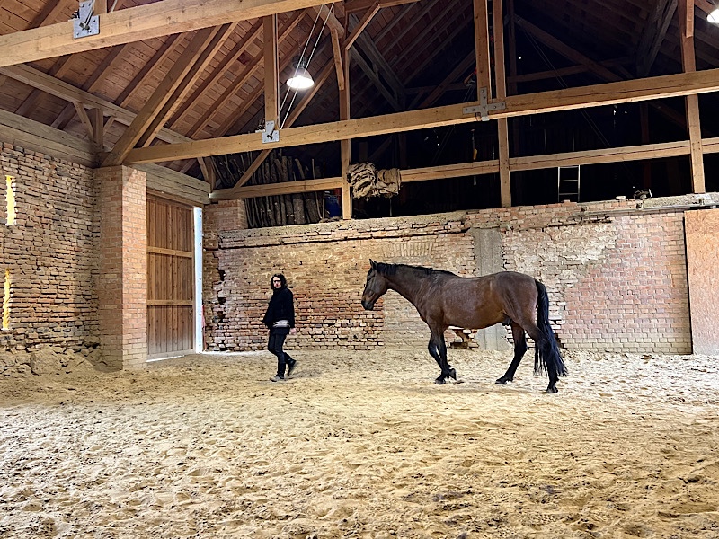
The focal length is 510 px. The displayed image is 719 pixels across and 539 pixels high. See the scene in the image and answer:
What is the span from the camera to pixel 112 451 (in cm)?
401

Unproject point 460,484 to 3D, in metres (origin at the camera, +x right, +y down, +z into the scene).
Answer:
(0.62, 1.32, 3.13)

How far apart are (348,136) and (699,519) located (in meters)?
6.60

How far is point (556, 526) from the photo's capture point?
8.26 ft

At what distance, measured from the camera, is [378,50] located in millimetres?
12461

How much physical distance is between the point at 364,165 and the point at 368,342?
3.97m

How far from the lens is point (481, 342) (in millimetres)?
10401

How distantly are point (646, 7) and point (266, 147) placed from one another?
8.32m

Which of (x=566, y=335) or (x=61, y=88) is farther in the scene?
(x=566, y=335)

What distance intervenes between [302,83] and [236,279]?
17.6 feet

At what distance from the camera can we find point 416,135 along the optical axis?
599 inches

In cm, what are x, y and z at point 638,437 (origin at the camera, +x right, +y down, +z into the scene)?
(220, 133, 407)

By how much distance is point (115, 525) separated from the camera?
2662mm

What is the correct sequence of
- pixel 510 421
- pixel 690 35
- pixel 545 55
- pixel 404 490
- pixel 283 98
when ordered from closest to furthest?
pixel 404 490 < pixel 510 421 < pixel 690 35 < pixel 283 98 < pixel 545 55

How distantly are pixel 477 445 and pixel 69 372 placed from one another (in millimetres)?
6843

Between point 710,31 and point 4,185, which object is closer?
point 4,185

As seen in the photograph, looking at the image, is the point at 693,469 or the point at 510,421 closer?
the point at 693,469

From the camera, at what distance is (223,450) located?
397cm

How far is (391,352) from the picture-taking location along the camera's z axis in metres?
10.7

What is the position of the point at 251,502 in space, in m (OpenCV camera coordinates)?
(-0.63, 1.35, 2.94)

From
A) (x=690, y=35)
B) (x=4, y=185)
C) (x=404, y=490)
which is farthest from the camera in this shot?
(x=690, y=35)

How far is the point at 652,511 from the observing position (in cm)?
265

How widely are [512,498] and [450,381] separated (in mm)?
4355
